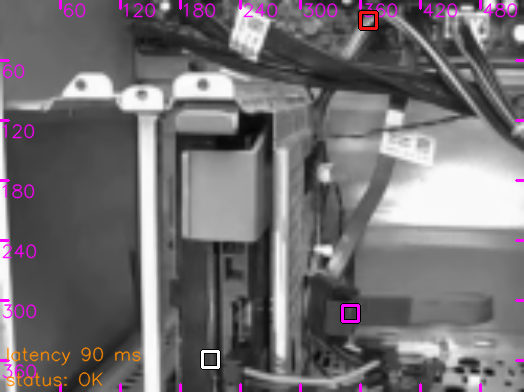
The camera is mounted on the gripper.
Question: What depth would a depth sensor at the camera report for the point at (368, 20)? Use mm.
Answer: Around 279 millimeters

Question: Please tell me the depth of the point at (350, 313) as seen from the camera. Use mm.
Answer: Around 154 millimeters

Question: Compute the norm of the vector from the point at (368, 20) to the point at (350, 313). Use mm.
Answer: Around 164 millimeters

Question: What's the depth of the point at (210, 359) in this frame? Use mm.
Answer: Around 206 millimeters

